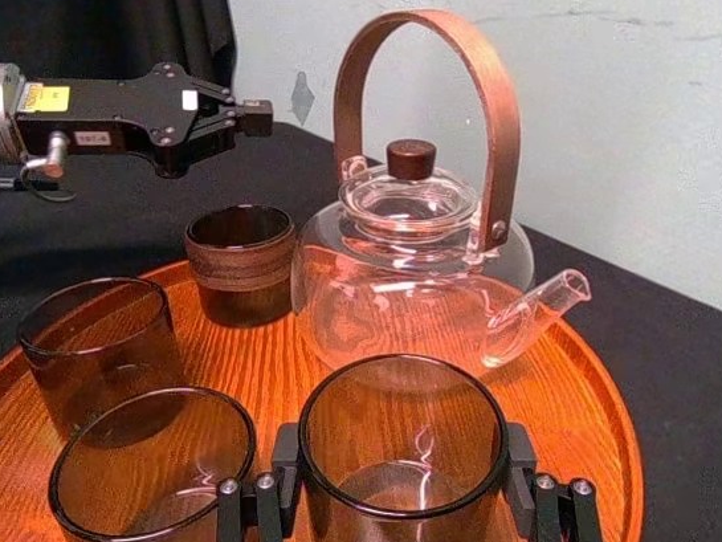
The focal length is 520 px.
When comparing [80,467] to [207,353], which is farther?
[207,353]

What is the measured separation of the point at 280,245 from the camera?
0.330 meters

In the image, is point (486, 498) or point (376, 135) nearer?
point (486, 498)

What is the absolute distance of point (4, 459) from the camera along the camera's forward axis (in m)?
0.254

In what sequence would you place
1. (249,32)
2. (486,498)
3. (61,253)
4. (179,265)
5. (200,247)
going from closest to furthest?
(486,498) → (200,247) → (179,265) → (61,253) → (249,32)

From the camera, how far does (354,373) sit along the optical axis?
185 mm

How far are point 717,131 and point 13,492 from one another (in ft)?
1.483

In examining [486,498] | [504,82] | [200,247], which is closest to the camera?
[486,498]

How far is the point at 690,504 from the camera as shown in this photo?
0.724ft

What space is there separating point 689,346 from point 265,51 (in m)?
0.764

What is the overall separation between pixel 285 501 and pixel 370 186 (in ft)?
0.611

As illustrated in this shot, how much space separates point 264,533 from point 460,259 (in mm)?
160

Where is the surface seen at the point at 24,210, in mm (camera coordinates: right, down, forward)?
(-346, -63, 550)

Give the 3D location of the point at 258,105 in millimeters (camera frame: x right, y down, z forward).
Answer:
(-66, -108, 347)

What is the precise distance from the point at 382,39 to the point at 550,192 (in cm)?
25.2

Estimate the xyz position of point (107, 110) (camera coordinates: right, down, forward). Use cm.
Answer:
(-15.1, -9.6, 31.8)

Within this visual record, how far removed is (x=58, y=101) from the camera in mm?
317

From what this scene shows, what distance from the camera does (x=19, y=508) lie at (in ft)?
0.755

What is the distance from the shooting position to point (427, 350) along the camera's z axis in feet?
0.871

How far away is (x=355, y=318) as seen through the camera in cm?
27.4

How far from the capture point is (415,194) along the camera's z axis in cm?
28.0

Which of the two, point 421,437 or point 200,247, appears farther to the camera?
point 200,247

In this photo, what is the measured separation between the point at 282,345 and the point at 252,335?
0.024 meters
